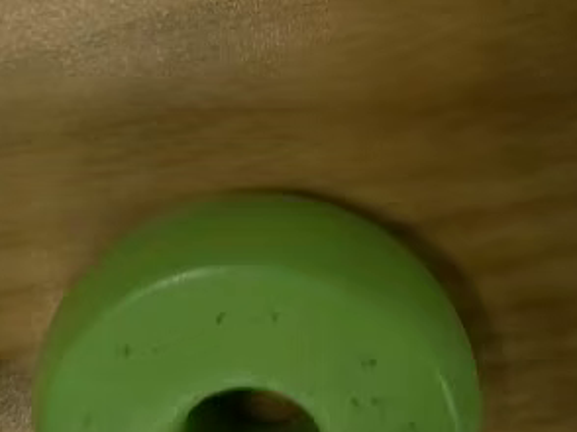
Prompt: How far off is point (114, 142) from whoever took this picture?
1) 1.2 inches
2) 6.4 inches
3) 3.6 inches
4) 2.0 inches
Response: 3) 3.6 inches

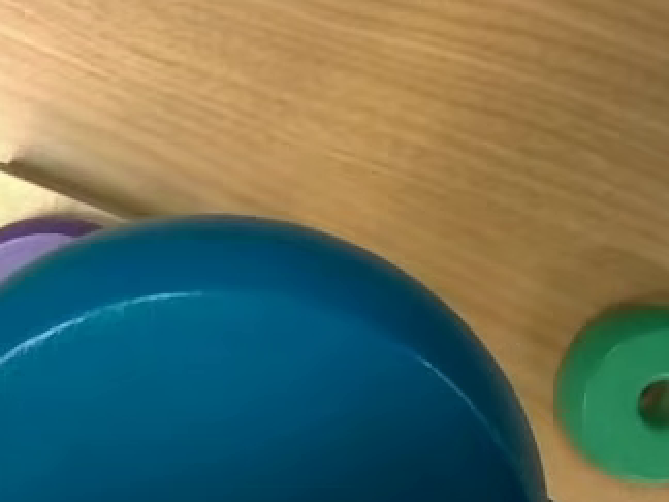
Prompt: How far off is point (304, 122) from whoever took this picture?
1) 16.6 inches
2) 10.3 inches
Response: 2) 10.3 inches

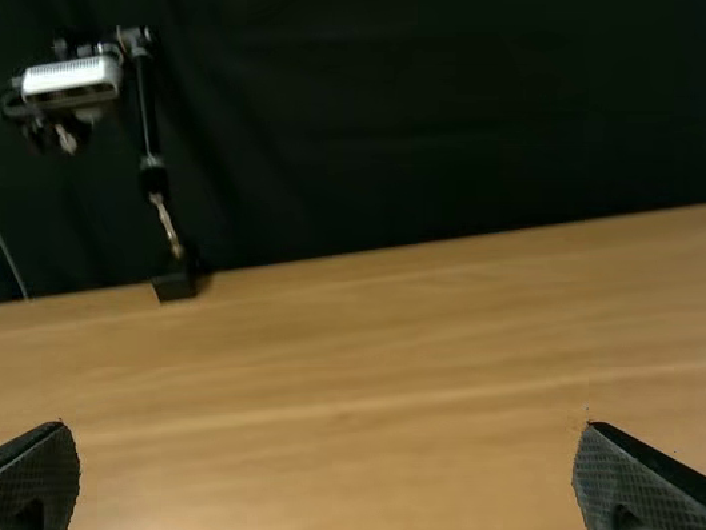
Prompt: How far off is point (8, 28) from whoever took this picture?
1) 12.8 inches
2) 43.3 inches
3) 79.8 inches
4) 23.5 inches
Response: 4) 23.5 inches

